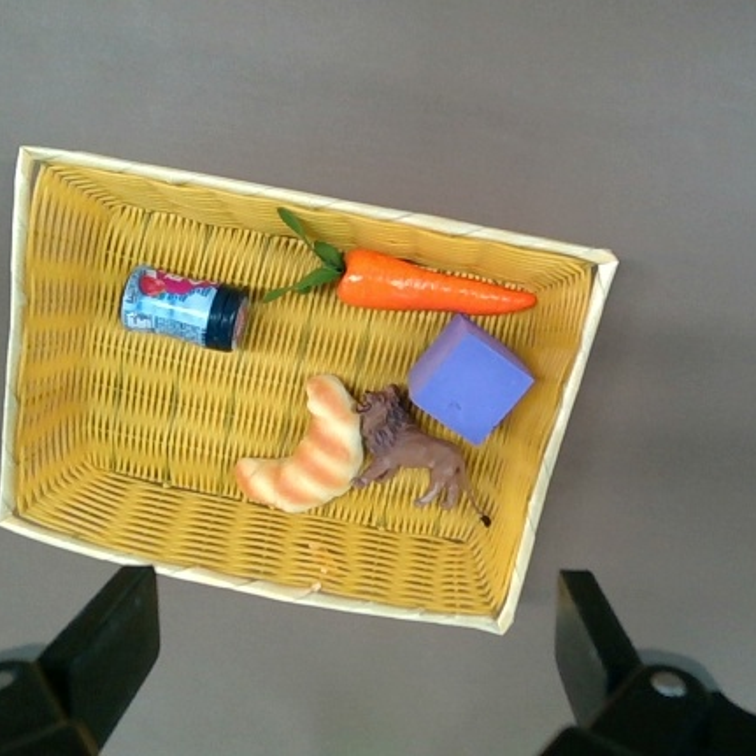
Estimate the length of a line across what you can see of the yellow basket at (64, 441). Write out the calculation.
Actual size ≈ 38.8 cm
Opposite edges: (12, 345), (560, 445)
Size in the image = √((560 - 12)² + (445 - 345)²) = 557 px
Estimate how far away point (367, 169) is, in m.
0.495
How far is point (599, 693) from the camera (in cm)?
11.6
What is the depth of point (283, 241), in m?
0.503
